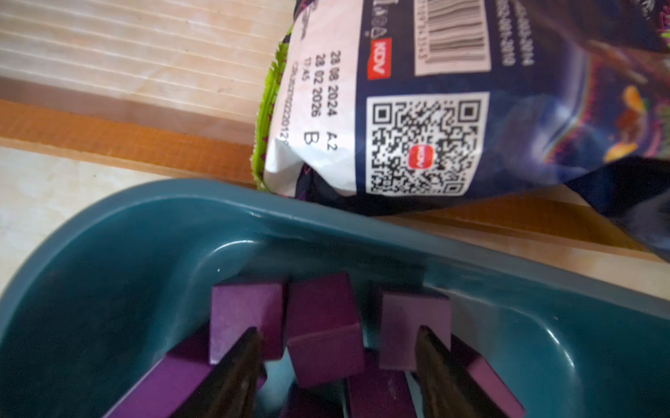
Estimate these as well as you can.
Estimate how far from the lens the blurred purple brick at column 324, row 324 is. 9.1 centimetres
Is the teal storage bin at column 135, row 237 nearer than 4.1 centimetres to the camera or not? Nope
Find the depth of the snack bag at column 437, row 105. 6.8 centimetres
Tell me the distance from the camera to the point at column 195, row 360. 9.5 centimetres
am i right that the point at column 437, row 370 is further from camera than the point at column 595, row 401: Nope
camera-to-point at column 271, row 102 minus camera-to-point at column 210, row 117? -5.0 centimetres
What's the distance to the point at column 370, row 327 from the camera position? 12.6 centimetres
